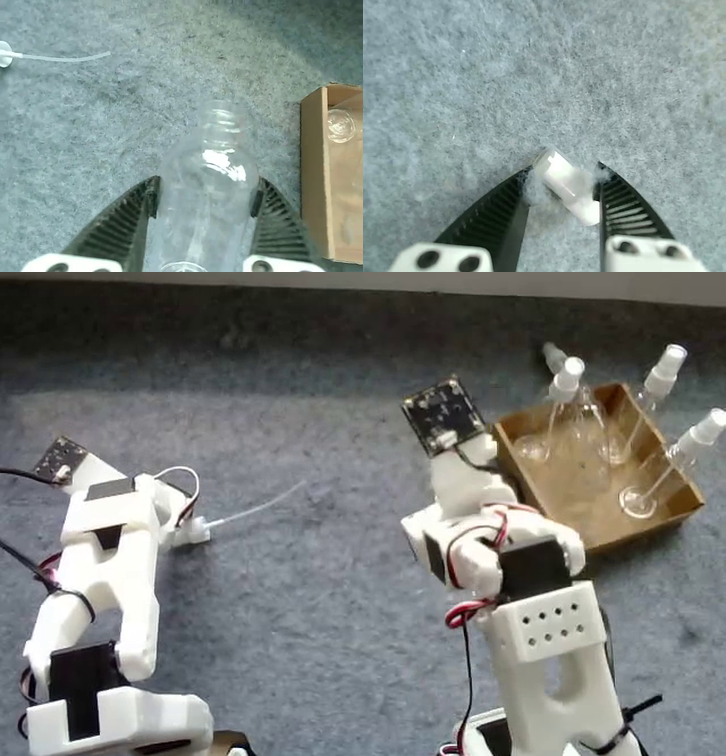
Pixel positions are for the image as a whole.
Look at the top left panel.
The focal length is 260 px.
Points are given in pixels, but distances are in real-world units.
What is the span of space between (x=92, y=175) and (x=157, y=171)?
0.201ft

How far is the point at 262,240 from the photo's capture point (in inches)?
3.47

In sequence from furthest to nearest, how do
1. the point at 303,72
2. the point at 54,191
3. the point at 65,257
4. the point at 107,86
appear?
the point at 303,72 → the point at 107,86 → the point at 54,191 → the point at 65,257

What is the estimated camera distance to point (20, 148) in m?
0.241

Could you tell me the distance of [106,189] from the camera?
24.1cm

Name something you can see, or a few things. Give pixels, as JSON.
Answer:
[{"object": "clear bottle", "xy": [206, 218]}]

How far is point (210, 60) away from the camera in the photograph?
28.0cm

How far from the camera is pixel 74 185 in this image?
0.239 m

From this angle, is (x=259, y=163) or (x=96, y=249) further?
(x=259, y=163)

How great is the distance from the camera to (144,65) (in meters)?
0.271

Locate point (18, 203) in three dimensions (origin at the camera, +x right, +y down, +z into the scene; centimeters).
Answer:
(-15.3, 6.1, 23.1)

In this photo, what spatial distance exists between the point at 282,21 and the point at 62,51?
0.246 m

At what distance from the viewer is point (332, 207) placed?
0.851ft

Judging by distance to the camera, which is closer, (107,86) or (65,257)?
(65,257)

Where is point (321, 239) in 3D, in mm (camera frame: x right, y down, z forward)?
(114, 89, 219)

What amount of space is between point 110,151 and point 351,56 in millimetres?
292

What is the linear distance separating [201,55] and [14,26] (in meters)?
0.197

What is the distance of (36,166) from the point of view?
0.785 feet
